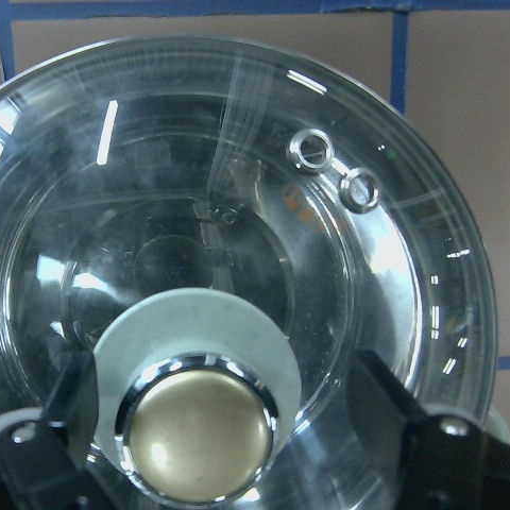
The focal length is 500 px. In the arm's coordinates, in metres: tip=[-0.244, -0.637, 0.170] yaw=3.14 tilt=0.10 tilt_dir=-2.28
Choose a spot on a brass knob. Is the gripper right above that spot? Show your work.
Brass knob: at (199, 426)
Where the gripper would land: (221, 373)
Error right in the image: about -0.009 m
Error up in the image: about -0.002 m
Image right, in the arm's axes = (cos(yaw), sin(yaw)) = (cos(3.14), sin(3.14)) = (-1.000, 0.002)
Image up, in the arm's axes = (-sin(yaw), cos(yaw)) = (-0.002, -1.000)
Move = error right * image right + error up * image up = -0.009 * (-1.000, 0.002) + (-0.002) * (-0.002, -1.000) = (0.009, 0.002) m
Target = tip + move = (-0.244, -0.637) + (0.009, 0.002) = (-0.235, -0.635) m
Length of the move = sqrt(0.009^2 + 0.002^2) = 0.009 m
Lined up (within 0.02 m)? 0.009 < 0.02, so yes
